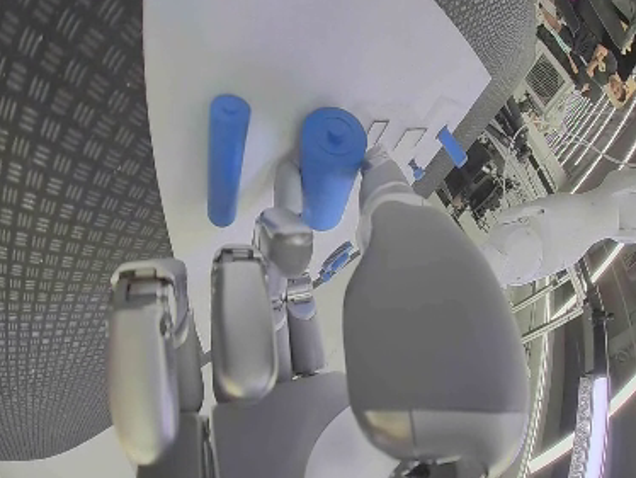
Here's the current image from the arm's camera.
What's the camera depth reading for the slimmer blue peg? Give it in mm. 74
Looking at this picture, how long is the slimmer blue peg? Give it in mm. 47
